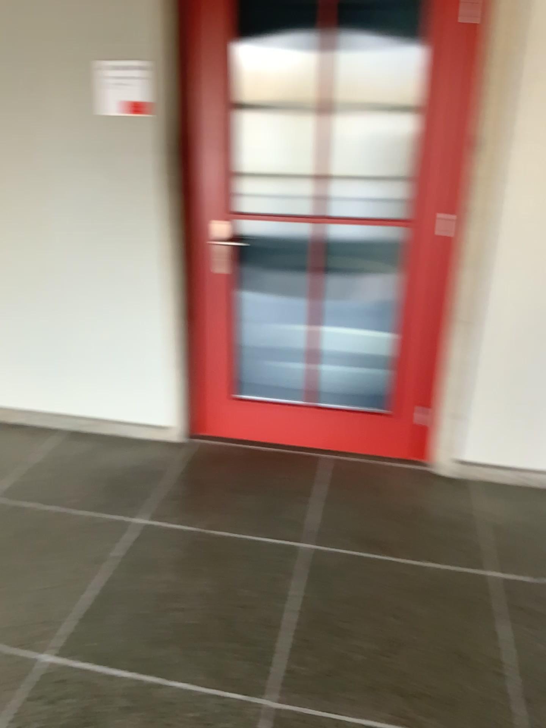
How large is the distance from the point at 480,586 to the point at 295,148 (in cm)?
183

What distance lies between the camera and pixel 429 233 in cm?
254

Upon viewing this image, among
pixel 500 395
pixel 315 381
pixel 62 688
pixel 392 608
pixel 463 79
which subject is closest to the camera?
pixel 62 688

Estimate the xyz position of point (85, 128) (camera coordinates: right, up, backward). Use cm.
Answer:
(-81, 101, -264)

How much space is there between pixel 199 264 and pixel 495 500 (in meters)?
1.66

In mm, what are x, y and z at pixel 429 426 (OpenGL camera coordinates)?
(722, -301, -2846)

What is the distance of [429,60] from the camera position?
2301 mm

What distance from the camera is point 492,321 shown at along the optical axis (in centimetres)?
254

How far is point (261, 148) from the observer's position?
257 cm

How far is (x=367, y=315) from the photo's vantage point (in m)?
3.74

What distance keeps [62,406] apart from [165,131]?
4.88ft

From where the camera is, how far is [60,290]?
9.64 ft

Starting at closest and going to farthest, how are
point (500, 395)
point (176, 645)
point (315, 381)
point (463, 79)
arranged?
point (176, 645) < point (463, 79) < point (500, 395) < point (315, 381)

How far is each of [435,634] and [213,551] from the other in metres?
0.82

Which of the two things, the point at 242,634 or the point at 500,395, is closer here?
the point at 242,634

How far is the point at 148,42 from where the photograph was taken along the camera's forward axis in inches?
97.0

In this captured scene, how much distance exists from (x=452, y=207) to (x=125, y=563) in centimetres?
186

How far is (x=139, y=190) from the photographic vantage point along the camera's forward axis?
269 centimetres

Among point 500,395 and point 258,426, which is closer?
point 500,395

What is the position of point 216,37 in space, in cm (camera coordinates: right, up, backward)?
(-23, 130, -244)

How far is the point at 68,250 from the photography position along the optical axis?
9.37 feet

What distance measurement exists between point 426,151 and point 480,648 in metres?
1.80
